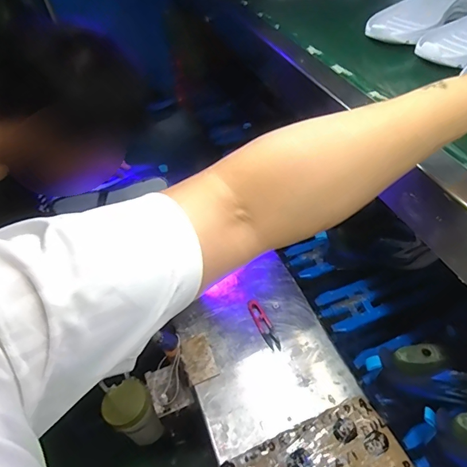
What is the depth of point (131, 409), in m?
0.67
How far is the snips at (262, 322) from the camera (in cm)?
70.3
